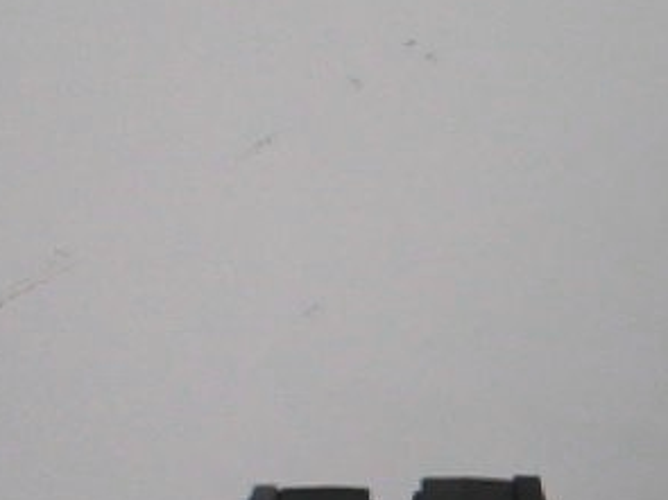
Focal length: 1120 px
Operator: From the camera, how far is the point at (x=526, y=372)?
A: 856 millimeters B: 1613 millimeters
Robot: A
Operator: How far is the point at (x=410, y=127) from the point at (x=290, y=324)?
A: 175 millimeters B: 44 millimeters C: 88 millimeters
Robot: A
Operator: What's the z-distance of the point at (x=290, y=324) from the camera?
A: 795 millimeters B: 8443 millimeters C: 3841 millimeters D: 1748 millimeters
Robot: A
Operator: Who's closer to the camera, the point at (x=603, y=240) or the point at (x=218, y=453)?
A: the point at (x=218, y=453) B: the point at (x=603, y=240)
Robot: A
Operator: From the camera, how far is the point at (x=410, y=127)?
A: 839 millimeters B: 1813 millimeters
Robot: A
Operator: Estimate depth: the point at (x=646, y=399).
A: 891 millimeters B: 505 millimeters
Robot: A
Operator: Kindly provide the distance between the point at (x=603, y=240) and the point at (x=526, y=372).
A: 126 millimeters B: 186 millimeters
Robot: A
Operator: camera to the point at (x=406, y=250) distance pls
A: 830 millimeters B: 1835 millimeters C: 1234 millimeters D: 558 millimeters
Robot: A
